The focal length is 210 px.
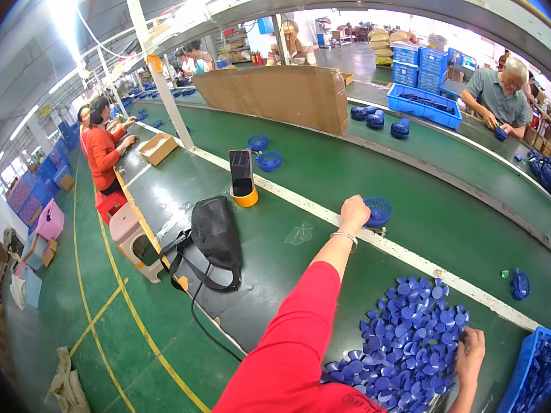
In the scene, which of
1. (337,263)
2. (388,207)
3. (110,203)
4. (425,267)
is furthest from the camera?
(110,203)

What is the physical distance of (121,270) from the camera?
4.580ft

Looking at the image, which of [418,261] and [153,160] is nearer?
[418,261]

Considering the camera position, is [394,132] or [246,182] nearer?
[246,182]

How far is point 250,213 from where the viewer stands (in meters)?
0.65

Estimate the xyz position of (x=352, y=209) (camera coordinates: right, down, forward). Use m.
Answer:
(0.184, 0.007, 0.485)

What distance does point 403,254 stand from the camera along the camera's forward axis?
451 mm

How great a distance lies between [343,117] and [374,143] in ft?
0.54

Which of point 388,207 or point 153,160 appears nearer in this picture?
point 388,207

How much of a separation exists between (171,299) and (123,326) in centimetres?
49.9

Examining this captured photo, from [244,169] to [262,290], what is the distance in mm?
354

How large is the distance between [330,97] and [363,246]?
1.672 feet

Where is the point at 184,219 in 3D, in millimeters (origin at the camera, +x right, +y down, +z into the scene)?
(-316, 46, 692)

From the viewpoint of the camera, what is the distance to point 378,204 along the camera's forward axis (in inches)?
21.00

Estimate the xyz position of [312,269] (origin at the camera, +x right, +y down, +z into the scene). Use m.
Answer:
(0.064, 0.109, 0.349)

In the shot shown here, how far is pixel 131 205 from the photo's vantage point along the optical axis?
0.81 m

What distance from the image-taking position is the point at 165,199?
793mm

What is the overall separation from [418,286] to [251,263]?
42.6 centimetres

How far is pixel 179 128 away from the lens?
0.87m

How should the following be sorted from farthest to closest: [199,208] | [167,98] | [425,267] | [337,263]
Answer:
[167,98] → [199,208] → [425,267] → [337,263]

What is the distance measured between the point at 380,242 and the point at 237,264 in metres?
0.37

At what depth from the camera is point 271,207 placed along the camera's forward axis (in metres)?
0.64

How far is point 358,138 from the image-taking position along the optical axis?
79.1cm
